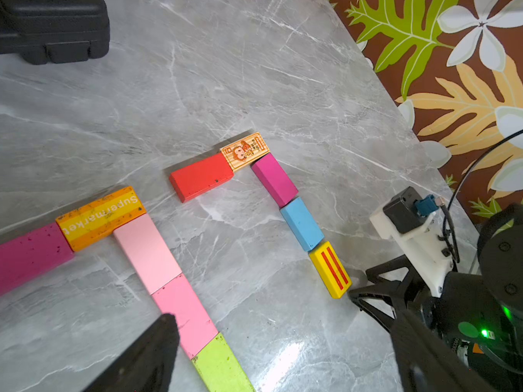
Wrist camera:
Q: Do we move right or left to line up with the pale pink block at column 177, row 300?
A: Left
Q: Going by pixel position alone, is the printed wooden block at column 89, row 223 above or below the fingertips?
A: Above
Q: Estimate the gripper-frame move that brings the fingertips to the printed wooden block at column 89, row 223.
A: 15.8 centimeters left, then 3.6 centimeters down, then 11.2 centimeters forward
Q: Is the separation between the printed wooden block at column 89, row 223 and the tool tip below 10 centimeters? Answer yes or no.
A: No
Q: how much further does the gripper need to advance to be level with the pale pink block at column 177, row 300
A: 9.3 centimeters
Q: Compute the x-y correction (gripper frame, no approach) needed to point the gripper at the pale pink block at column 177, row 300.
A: 9.2 centimeters left, then 9.8 centimeters down
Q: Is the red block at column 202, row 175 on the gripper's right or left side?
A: Left
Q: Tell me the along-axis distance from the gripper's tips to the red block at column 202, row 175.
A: 18.4 centimeters
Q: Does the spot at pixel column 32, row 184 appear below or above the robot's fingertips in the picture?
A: Above
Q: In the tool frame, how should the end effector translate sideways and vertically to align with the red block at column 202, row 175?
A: 8.6 centimeters left, then 3.0 centimeters down
